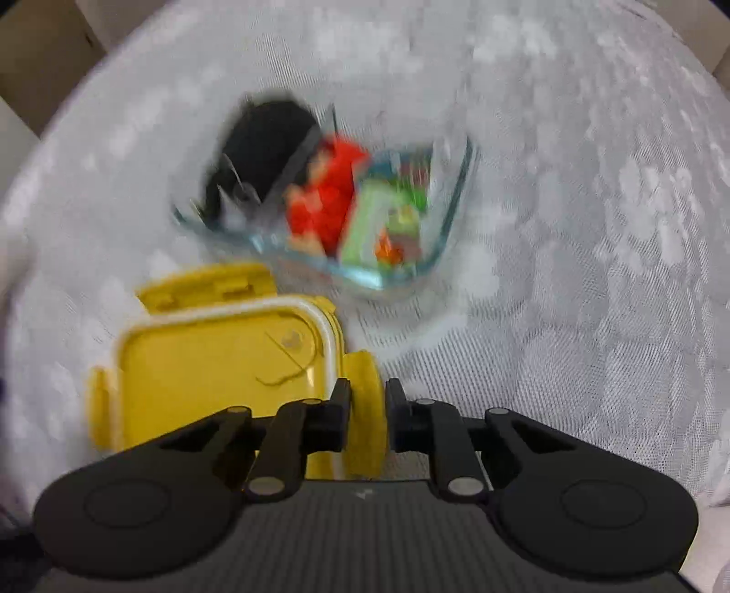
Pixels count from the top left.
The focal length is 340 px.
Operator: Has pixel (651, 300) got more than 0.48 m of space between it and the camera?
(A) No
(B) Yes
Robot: A
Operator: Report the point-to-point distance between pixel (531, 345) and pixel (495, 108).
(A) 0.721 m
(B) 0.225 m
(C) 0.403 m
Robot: B
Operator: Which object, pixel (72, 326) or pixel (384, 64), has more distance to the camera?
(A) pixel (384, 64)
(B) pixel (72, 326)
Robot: A
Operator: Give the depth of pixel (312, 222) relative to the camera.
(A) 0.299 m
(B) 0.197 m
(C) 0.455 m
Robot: B
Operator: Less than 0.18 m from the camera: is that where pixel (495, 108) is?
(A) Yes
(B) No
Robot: B
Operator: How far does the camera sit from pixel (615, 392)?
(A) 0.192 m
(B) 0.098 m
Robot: A
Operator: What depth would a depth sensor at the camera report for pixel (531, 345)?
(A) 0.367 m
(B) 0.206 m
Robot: B
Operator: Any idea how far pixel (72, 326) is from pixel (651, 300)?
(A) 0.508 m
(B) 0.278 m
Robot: A
